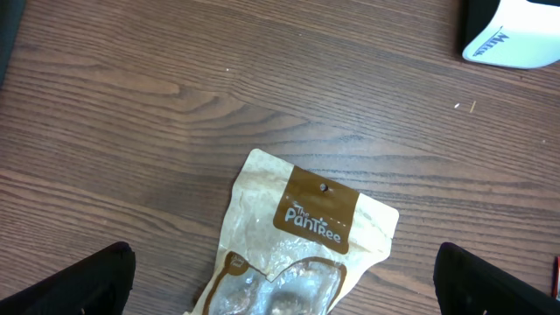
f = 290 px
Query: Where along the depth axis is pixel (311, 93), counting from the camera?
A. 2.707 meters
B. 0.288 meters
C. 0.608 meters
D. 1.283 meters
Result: B.
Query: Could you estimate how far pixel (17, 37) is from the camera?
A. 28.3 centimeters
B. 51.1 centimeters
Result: A.
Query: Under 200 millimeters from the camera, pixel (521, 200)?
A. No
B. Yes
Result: A.
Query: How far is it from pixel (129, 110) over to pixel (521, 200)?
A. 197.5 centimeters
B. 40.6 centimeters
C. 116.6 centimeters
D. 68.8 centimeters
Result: B.
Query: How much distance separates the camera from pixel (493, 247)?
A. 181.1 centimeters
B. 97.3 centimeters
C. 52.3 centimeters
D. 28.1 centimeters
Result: D.
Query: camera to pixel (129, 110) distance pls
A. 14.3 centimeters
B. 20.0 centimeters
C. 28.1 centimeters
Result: C.
